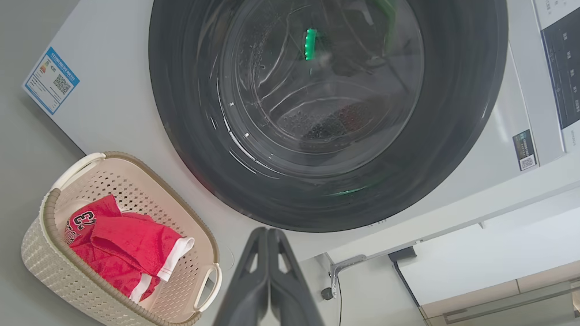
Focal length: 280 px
Query: answer left or right: which way must the basket at (110, 173) move to be horizontally centred in the image?
Result: Right
Query: which direction does the basket at (110, 173) need to be dragged to reach the white washing machine at (328, 106), right or left?
Result: Right
Query: Is the basket at (110, 173) under 0.2m wide?
Result: No
Query: Which way does the white washing machine at (328, 106) have to go in the picture to reach the basket at (110, 173)? Up or down?
Result: Down
